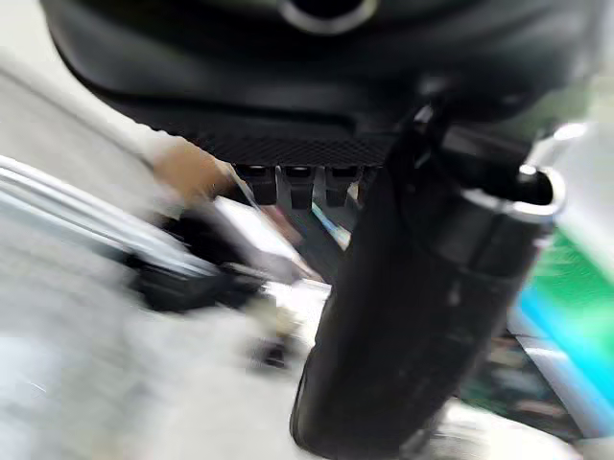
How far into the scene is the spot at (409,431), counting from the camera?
8.2 cm.
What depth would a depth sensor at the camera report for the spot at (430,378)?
6.9 cm.
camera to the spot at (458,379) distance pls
6.9 cm.
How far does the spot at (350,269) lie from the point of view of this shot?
7.1 cm.
